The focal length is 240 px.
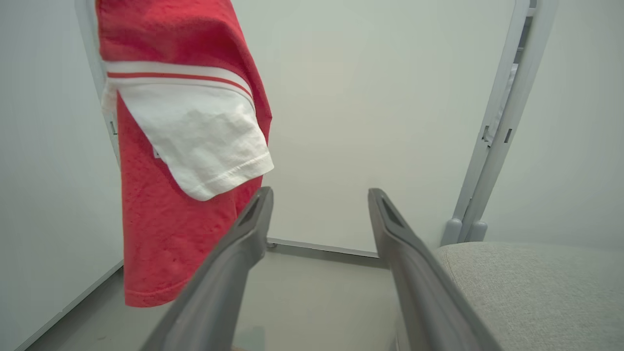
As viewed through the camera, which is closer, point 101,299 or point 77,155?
point 77,155

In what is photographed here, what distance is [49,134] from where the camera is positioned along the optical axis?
18.27 inches

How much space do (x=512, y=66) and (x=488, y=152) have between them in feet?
0.67

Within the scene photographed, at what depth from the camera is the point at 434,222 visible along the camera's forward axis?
681 millimetres

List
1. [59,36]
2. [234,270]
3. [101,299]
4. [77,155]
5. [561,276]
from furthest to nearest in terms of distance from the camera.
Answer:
[101,299] → [77,155] → [59,36] → [561,276] → [234,270]

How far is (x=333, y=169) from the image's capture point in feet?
2.21

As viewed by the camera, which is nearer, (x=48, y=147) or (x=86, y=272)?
(x=48, y=147)

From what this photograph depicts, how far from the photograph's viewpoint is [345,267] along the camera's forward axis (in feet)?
2.62

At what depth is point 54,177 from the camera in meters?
0.48

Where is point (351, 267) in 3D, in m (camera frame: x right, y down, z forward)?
(0.133, 0.309, 0.798)

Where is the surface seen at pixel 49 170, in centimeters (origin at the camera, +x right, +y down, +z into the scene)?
(-54.9, -1.1, 47.1)

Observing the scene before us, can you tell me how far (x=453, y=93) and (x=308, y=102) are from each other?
346 mm

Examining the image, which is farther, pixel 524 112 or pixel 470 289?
pixel 524 112

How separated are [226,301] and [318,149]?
1.983 ft

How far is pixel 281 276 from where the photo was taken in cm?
75.0

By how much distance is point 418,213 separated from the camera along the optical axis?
2.226 feet

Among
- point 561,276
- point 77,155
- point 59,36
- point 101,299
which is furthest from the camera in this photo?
point 101,299

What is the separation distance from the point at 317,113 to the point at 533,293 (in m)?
0.53

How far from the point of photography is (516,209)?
0.63m

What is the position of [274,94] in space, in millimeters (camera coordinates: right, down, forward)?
(-96, -209, 617)

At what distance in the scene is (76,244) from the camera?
0.54m

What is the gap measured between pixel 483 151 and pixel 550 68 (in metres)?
0.22

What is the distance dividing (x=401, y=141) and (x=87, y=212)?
80.0 centimetres
